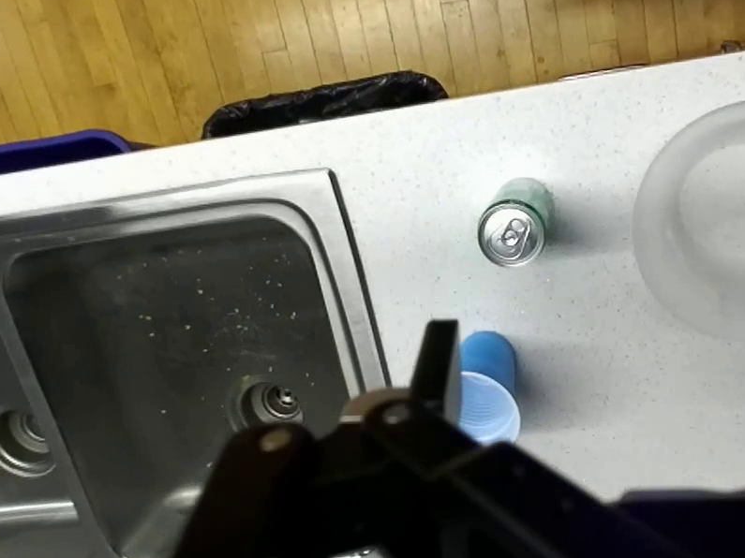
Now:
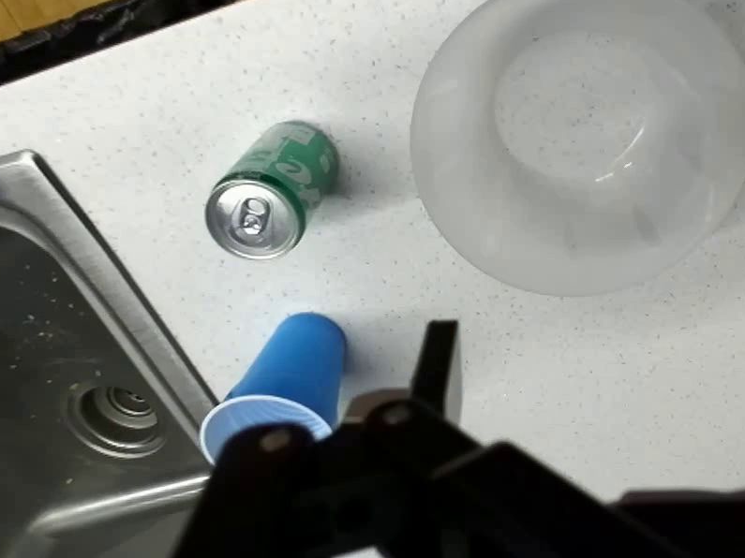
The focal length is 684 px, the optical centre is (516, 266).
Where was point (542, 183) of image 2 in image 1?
[704, 256]
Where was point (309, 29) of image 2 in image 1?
[559, 115]
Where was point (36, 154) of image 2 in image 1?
[331, 172]
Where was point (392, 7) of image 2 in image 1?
[623, 108]
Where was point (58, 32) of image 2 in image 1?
[297, 99]
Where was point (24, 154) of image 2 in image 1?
[324, 170]
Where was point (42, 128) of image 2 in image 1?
[344, 155]
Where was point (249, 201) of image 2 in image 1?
[514, 221]
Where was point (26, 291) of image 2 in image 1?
[277, 277]
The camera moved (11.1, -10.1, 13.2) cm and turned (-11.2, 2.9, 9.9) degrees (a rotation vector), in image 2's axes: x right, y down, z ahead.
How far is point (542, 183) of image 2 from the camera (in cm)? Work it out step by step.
In image 1: (704, 256)
Lens distortion: small
Corrected for the turn = (704, 256) rotated by (11.2, -2.9, -9.9) degrees = (656, 92)
Parallax in x = 656 − 542 = 114 px
Pixels from centre = 656 − 516 = 140 px
Depth = (focal length × move right − pixels from centre × move ahead) / parallax = (684 × 11.1 − 140 × 13.2) / 114 = (7592.4 − 1848) / 114 = 5744.4 / 114 = 50.4 cm
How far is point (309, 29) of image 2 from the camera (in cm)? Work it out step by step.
In image 1: (559, 115)
Lens distortion: small
Corrected for the turn = (559, 115) rotated by (11.2, -2.9, -9.9) degrees = (486, -35)
Parallax in x = 486 − 309 = 177 px
Pixels from centre = 486 − 516 = -30 px
Depth = (focal length × move right − pixels from centre × move ahead) / parallax = (684 × 11.1 − (-30) × 13.2) / 177 = (7592.4 − (-396)) / 177 = 7988.4 / 177 = 45.1 cm
